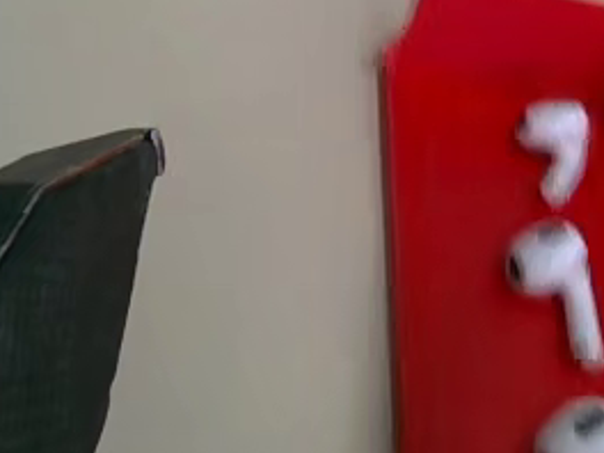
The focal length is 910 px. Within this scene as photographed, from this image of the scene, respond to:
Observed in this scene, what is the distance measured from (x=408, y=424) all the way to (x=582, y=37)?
0.438ft

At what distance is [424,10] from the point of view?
24.7 cm

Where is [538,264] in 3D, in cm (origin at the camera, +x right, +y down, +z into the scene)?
(5.4, 0.9, 20.5)

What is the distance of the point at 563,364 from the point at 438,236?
42 millimetres

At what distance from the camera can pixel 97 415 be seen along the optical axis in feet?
0.284

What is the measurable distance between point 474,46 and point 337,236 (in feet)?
0.278

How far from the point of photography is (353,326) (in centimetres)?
18.9

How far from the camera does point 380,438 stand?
17.3cm

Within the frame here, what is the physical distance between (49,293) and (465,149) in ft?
0.582

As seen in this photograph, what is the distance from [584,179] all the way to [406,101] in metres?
0.054

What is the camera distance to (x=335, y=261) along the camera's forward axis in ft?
0.654

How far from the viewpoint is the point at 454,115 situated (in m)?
0.248

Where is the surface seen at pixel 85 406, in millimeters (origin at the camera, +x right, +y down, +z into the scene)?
(-18, 15, 84)

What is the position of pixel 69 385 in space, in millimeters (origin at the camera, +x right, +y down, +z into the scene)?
(-19, 13, 80)

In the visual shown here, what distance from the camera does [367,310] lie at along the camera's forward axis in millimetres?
193

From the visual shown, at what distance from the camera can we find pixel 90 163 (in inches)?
3.33

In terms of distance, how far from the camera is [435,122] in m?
0.244
